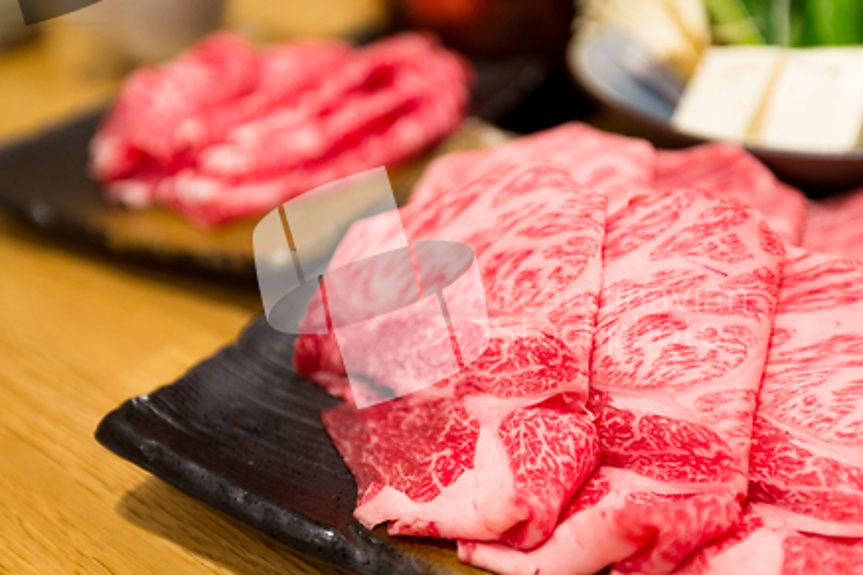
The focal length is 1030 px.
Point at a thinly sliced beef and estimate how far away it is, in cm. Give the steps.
Pixel: (666, 388)
Opposite edges: (599, 570), (725, 198)
Size in pixels = √((725 - 599)² + (570 - 198)²) = 393 px
Physical size ≈ 12.7 cm
Depth = focal length × physical size / size in pixels = 1030 × 12.7 / 393 = 33.3 cm
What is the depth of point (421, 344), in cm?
36.1
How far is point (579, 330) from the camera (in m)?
0.340
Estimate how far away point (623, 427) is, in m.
0.331
